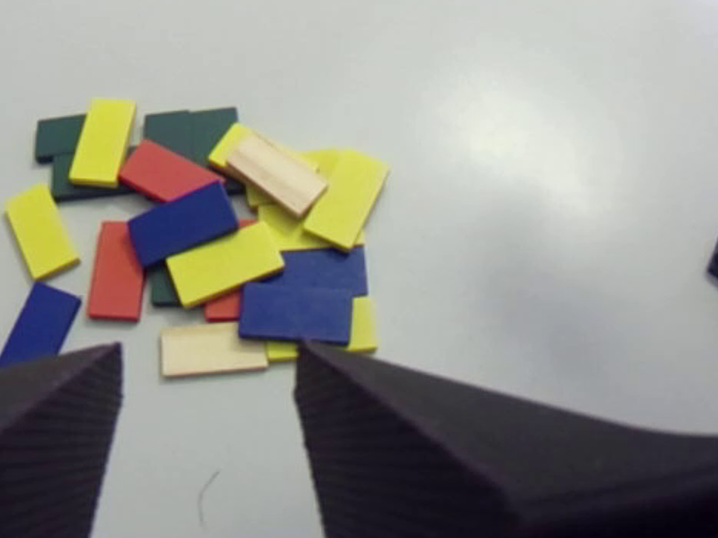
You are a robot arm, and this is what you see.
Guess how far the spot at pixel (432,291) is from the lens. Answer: around 28.0cm
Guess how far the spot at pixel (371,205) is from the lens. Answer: around 28.2cm
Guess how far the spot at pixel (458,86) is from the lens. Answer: around 31.8cm
